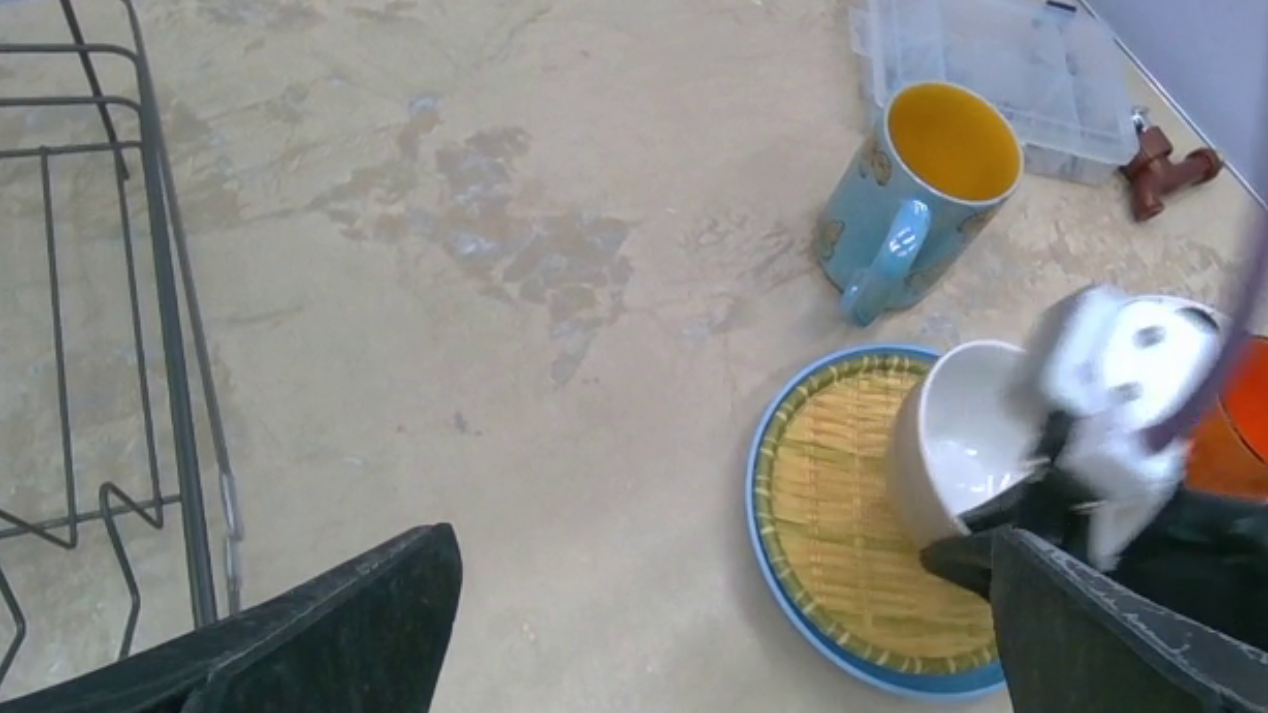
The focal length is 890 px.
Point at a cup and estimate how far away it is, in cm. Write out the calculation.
Pixel: (903, 236)
Opposite edges: (839, 287), (986, 103)
Size in pixels = √((986 − 839)² + (287 − 103)²) = 236 px
Actual size ≈ 13.4 cm
Distance from the camera = focal length × actual size / size in pixels = 890 × 13.4 / 236 = 50.5 cm
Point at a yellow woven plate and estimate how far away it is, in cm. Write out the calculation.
Pixel: (909, 621)
Opposite edges: (822, 366), (898, 671)
Size in pixels = √((898 − 822)² + (671 − 366)²) = 314 px
Actual size ≈ 16.6 cm
Distance from the camera = focal length × actual size / size in pixels = 890 × 16.6 / 314 = 47.1 cm
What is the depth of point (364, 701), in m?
0.11
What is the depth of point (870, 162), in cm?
48.3
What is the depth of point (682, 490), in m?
0.48
